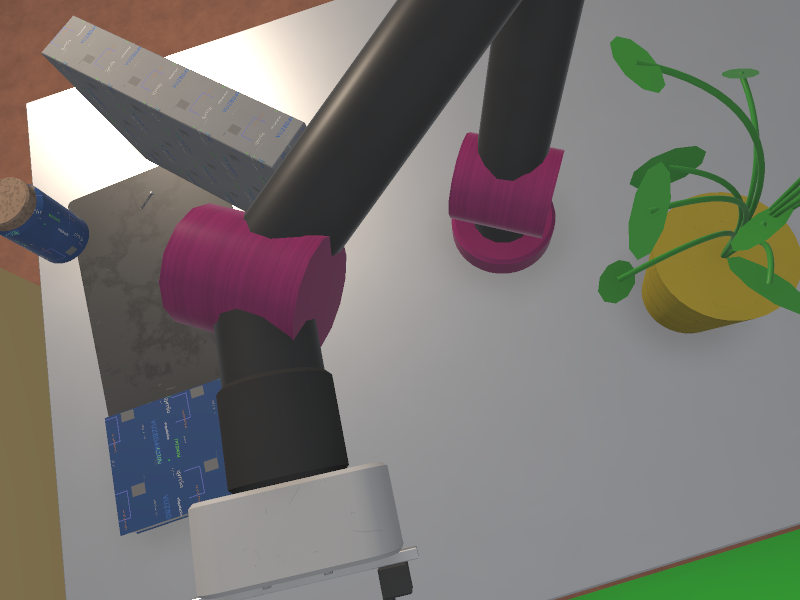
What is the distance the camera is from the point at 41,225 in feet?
2.099

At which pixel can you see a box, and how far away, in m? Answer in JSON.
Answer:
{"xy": [176, 113], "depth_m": 0.522}

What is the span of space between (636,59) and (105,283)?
0.618m

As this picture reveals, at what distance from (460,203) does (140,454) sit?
1.342ft

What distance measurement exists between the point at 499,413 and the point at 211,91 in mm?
414

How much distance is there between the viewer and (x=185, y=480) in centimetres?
57.9

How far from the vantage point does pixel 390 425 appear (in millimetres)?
602

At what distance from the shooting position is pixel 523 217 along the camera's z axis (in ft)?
1.739

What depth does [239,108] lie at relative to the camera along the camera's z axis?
51.5cm

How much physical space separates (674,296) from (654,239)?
6.26 inches

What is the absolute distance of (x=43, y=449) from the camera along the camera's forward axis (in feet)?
3.664

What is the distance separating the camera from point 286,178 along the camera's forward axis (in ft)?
1.178

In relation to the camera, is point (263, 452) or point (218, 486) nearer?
point (263, 452)

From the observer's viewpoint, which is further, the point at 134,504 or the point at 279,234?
the point at 134,504

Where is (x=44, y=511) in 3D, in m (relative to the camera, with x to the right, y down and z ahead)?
(-0.654, 0.389, 1.069)

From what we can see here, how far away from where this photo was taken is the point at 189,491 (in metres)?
0.575

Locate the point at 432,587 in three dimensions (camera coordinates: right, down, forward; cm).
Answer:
(3.1, 27.2, 55.0)
